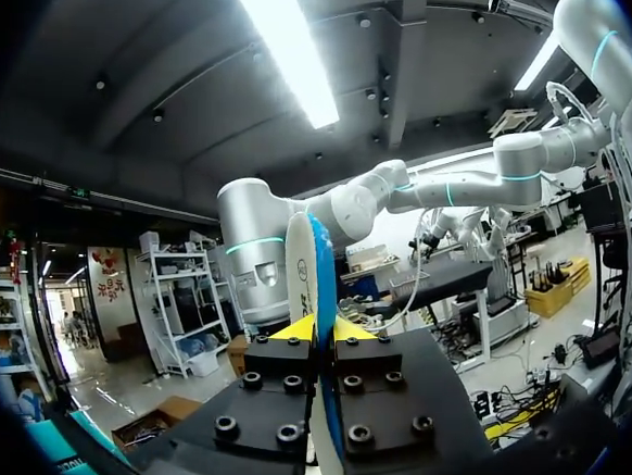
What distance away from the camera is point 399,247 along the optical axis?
4.76 metres

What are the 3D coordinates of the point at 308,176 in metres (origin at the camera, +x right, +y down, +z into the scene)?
(-0.160, -1.334, 4.916)

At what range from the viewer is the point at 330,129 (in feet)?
12.68

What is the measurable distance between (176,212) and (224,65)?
2829 mm

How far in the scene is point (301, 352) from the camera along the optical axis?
0.08 meters

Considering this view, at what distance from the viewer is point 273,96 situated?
2.69m

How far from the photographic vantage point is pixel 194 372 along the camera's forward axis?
2381 millimetres

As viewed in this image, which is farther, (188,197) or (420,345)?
(188,197)

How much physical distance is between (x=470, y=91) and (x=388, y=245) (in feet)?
12.23

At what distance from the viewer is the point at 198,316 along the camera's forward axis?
3.06m

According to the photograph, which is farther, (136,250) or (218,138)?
(218,138)

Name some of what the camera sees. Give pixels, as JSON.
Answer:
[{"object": "insole", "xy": [312, 266]}]

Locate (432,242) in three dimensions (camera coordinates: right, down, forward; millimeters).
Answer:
(810, 40, 1452)

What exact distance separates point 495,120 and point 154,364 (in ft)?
26.50

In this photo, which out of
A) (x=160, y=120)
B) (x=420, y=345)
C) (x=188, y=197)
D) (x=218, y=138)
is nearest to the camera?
(x=420, y=345)

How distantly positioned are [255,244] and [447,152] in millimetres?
5135

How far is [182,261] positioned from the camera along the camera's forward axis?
3.35 meters

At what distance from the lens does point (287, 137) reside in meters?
3.81
